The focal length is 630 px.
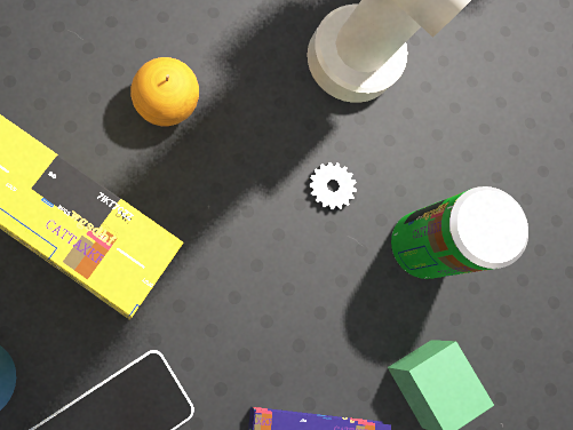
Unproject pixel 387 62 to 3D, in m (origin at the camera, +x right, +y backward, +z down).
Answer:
(0.097, -0.627, -0.150)

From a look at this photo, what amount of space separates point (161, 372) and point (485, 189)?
31.3 centimetres

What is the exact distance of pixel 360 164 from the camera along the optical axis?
2.099 ft

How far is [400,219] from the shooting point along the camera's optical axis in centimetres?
63.4

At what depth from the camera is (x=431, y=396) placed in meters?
0.568

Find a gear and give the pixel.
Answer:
(340, 182)

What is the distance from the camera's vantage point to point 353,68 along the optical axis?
0.614m

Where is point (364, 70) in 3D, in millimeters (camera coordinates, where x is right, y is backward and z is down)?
(74, -615, -140)

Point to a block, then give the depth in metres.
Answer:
[440, 387], 0.571 metres

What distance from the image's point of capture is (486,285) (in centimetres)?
65.0

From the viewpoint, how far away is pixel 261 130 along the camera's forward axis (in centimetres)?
62.0

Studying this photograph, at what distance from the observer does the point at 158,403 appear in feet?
1.788

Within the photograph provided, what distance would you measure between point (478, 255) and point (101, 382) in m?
0.331

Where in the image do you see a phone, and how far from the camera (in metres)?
(110, 421), 0.532 metres

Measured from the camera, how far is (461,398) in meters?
0.574
